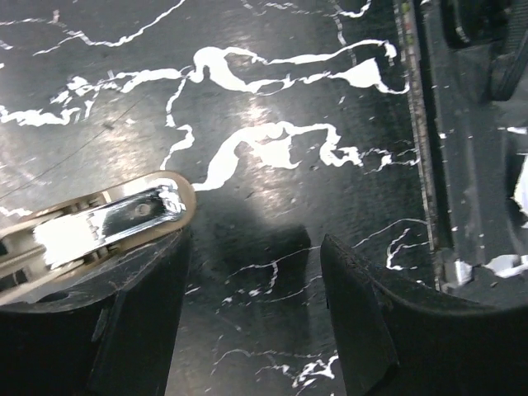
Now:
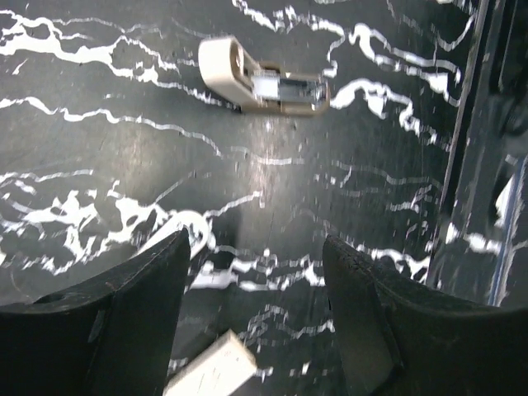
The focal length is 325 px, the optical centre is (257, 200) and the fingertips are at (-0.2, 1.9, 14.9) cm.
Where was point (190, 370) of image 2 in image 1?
out of view
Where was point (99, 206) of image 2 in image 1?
out of view
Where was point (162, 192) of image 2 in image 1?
out of view
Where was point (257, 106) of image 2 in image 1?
[68, 273]
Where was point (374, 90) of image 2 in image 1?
[265, 136]
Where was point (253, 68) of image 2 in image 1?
[29, 226]
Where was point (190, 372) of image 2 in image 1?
out of view
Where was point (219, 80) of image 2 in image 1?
out of view
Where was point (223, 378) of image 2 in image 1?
out of view
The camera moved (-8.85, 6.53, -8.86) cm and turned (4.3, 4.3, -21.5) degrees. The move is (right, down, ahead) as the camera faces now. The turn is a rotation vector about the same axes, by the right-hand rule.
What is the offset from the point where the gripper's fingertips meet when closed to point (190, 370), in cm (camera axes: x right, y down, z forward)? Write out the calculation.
Match in image 1: out of view, so can't triangulate
Estimated depth ~ 21.3 cm
Right of the camera ~ -4.5 cm
Down from the camera ~ 11.3 cm
Offset = (right, down, depth) - fingertips = (-4.5, 11.3, 21.3) - (-0.2, 1.9, 14.9) = (-4.3, 9.4, 6.4) cm
Between the fingers? no
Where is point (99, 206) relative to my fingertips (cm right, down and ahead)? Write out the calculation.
Match in image 1: out of view, so can't triangulate
Estimated depth ~ 20.3 cm
Right of the camera = (x - centre x) * depth / focal length = (99 - 257) * 20.3 / 325 = -9.9 cm
Down from the camera = (y - centre y) * depth / focal length = (206 - 200) * 20.3 / 325 = 0.4 cm
Offset = (right, down, depth) - fingertips = (-9.9, 0.4, 20.3) - (-0.2, 1.9, 14.9) = (-9.7, -1.5, 5.4) cm
Between the fingers? no
